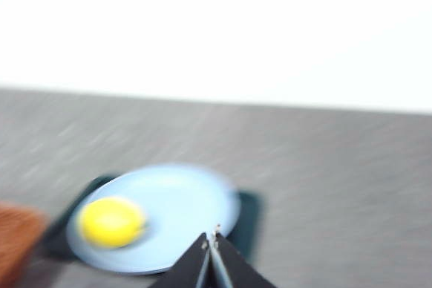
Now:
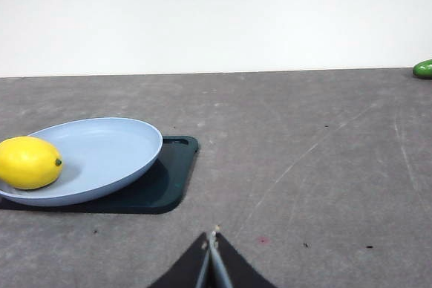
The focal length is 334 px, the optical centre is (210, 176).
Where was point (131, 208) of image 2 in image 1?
hidden
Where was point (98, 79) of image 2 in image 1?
[160, 102]
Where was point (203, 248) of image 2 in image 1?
on the gripper
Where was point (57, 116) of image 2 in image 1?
[126, 149]
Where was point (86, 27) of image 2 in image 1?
[154, 52]
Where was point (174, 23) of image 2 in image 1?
[241, 55]
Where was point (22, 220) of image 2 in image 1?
[108, 281]
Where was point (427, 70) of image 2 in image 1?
out of view
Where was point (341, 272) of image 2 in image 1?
out of view
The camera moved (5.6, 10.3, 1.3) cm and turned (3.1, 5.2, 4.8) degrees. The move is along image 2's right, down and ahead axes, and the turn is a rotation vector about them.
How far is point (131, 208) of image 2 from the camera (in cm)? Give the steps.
Match in image 1: hidden, so can't triangulate
Depth: about 34.2 cm
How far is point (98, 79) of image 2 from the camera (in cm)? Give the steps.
Match in image 1: (160, 102)
Lens distortion: small
Without the rotation = (160, 102) rotated by (-3.1, -5.2, -4.8) degrees = (124, 125)
Parallax in y = 125 - 79 = 46 px
Pixels from centre = 125 - 176 = -51 px
Depth = (focal length * move down - pixels from centre * move ahead) / parallax = (334 * 10.3 - (-51) * 1.3) / 46 = (3440.2 - (-66.3)) / 46 = 3506.5 / 46 = 76.2 cm
